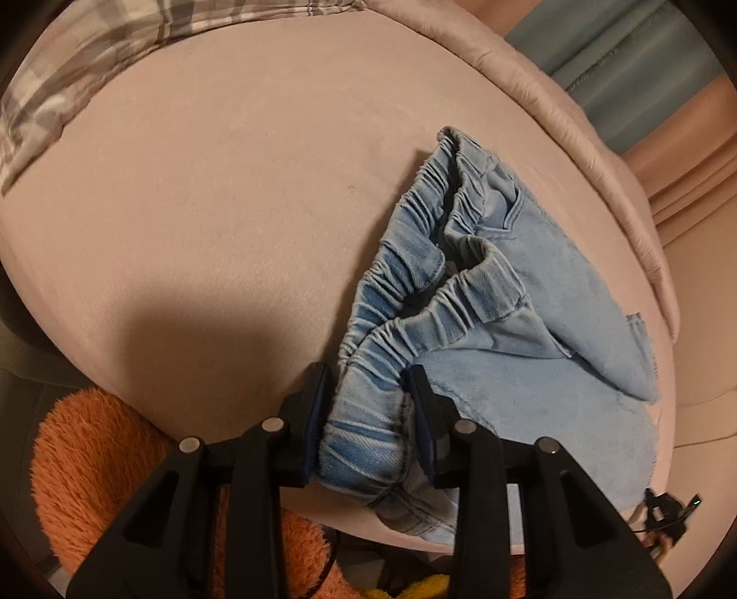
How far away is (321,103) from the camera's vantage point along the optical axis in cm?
17.6

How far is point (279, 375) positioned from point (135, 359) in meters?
0.062

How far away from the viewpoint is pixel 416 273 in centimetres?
12.7

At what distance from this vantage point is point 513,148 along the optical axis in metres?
0.302

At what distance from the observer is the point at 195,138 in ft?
0.409

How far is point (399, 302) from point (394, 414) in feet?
0.167

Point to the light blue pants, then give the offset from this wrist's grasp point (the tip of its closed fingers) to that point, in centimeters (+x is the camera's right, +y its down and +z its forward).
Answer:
[502,277], offset (5.9, -4.6, -1.8)

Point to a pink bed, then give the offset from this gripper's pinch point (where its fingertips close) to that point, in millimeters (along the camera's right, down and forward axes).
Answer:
[221,194], offset (-73, -89, -9)

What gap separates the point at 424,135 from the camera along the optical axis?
21.1cm

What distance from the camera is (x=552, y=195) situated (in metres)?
0.303

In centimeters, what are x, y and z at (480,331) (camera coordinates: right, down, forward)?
(5.7, 1.5, 13.6)

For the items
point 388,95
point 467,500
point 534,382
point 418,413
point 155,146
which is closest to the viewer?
point 467,500

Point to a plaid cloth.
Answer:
[92, 60]

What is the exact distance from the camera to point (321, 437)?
8.9 cm

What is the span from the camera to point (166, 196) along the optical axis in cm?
10.9

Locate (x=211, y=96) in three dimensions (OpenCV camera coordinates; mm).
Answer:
(-113, -148, 140)

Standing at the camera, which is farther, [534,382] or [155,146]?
[534,382]

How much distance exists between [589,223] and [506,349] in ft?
1.266

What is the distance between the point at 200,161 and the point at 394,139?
0.139 m

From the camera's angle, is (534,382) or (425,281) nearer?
(425,281)
